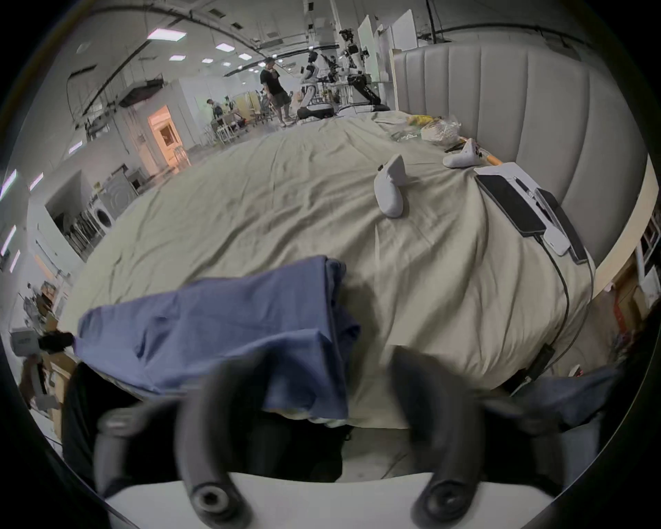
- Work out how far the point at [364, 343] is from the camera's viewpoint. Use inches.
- 6.1 in
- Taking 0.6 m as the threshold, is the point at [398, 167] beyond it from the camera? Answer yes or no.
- no
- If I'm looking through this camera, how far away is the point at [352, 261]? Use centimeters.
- 21.5 cm
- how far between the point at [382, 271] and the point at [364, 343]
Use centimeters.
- 7.9 cm
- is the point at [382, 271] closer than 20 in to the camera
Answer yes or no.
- yes
